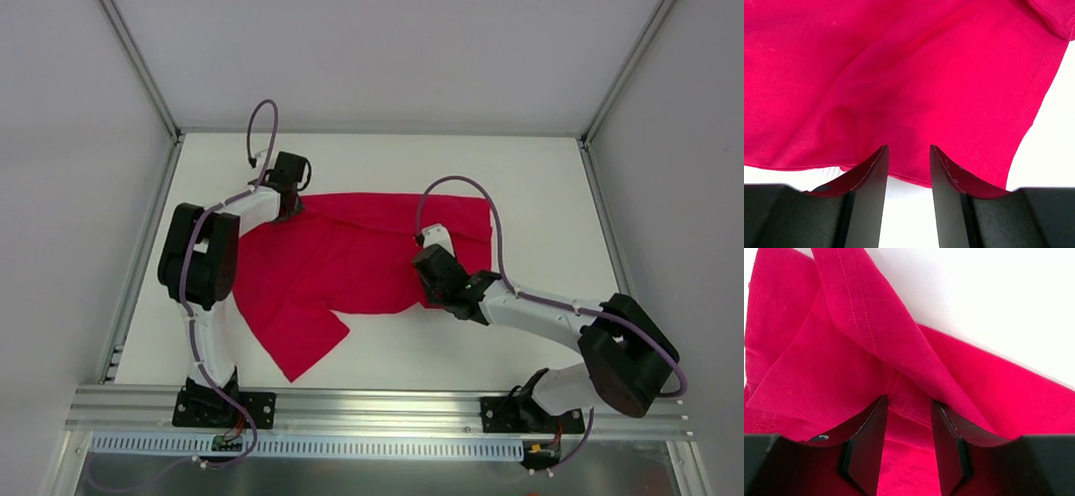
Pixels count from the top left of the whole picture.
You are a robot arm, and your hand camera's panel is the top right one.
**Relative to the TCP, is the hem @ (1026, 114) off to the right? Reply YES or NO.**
YES

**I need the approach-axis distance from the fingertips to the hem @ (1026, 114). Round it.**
approximately 6 centimeters

